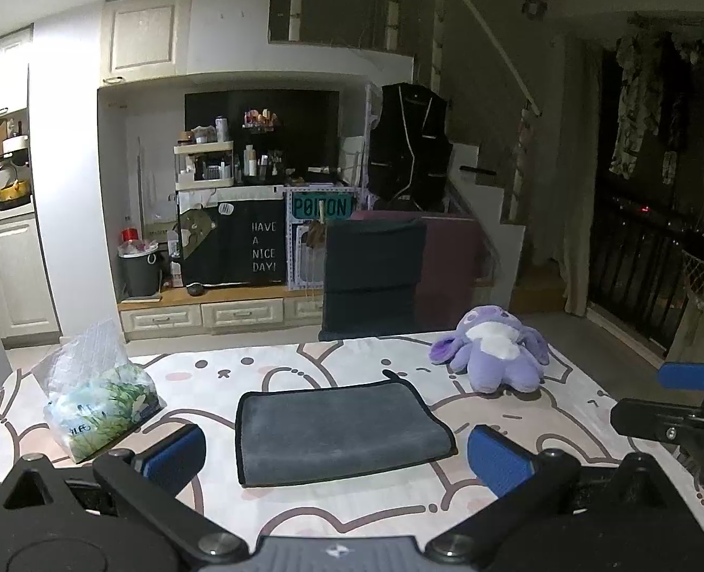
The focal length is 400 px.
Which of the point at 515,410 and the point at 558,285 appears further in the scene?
the point at 558,285

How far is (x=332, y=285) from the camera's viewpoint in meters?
1.42

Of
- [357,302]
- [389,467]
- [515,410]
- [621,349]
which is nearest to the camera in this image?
[389,467]

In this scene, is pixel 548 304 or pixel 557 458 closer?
pixel 557 458

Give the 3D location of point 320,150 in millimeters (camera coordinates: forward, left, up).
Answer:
(2477, 194, 879)

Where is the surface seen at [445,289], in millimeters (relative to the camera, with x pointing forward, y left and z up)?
(2289, -545, -14)

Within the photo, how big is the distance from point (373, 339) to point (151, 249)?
179.7cm

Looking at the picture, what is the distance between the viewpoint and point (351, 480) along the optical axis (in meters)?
0.48

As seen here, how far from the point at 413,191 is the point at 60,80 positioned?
208.6cm

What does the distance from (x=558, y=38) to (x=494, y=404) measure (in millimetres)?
3114

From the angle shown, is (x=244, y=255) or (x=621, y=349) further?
(x=621, y=349)

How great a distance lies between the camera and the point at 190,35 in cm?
161.0

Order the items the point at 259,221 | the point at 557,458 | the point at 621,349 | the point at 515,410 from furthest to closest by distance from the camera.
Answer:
the point at 621,349 > the point at 259,221 > the point at 515,410 > the point at 557,458

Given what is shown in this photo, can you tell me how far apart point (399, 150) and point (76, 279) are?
1.98 m

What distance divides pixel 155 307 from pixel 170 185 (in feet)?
2.67

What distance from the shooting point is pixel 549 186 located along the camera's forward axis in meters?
2.97

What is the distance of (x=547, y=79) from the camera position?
2557 millimetres

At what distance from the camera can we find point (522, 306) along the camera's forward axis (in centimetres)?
284.4

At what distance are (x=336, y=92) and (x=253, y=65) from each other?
719 millimetres

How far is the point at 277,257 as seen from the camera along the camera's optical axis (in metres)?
2.30

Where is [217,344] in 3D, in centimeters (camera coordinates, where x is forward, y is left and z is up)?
(217.8, 77.5, -32.7)

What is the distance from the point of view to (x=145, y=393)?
0.53 m

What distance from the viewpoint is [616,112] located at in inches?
94.17
